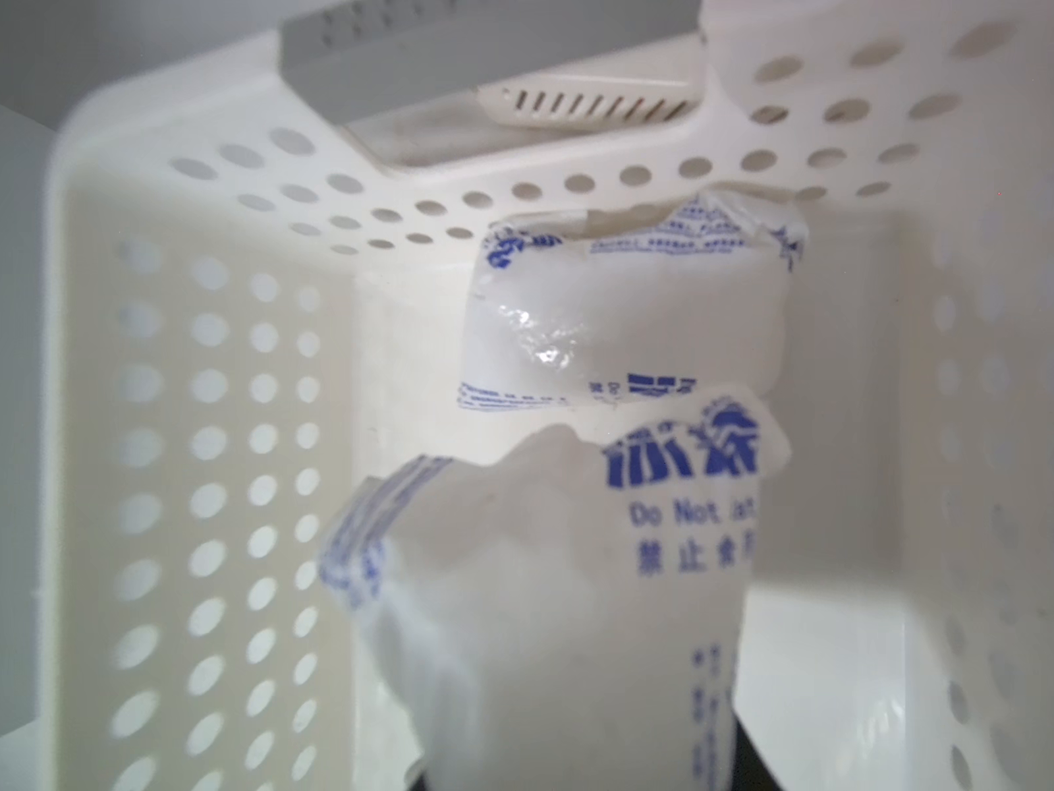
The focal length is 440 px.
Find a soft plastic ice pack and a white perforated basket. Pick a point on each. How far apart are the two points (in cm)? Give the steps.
Soft plastic ice pack: at (651, 311), depth: about 10.6 cm
White perforated basket: at (980, 641), depth: about 10.3 cm
Offset in the image plane: about 10.5 cm
Depth offset = 10.6 - 10.3 = 0.3 cm
Straight-line distance = sqrt(offset in the image plane^2 + depth offset^2) = sqrt(10.5^2 + 0.3^2) = 10.5 cm
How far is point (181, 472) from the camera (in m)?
0.117
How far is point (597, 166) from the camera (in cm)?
11.3
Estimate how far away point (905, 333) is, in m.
0.127
